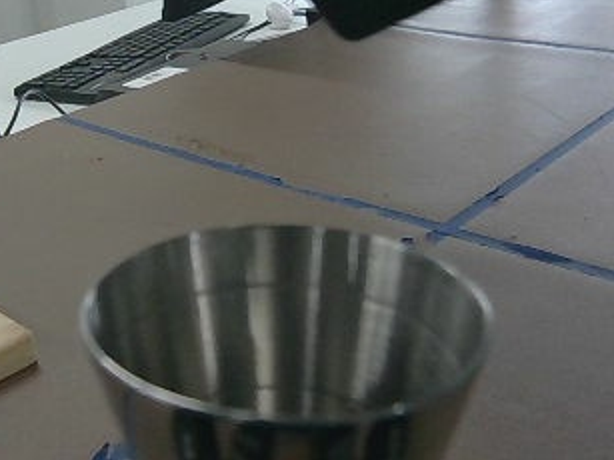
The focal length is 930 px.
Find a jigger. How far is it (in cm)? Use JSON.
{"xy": [287, 369], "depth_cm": 14.2}
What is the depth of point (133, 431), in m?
0.111
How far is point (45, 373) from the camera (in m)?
0.457
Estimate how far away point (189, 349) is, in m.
0.137
